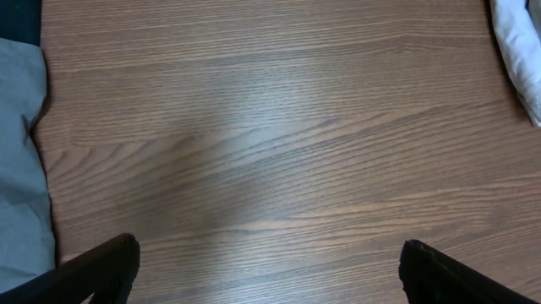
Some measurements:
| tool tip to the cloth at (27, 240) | 12.9 inches. |
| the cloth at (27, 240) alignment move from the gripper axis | Left: 10.2 inches, then down: 5.4 inches. |
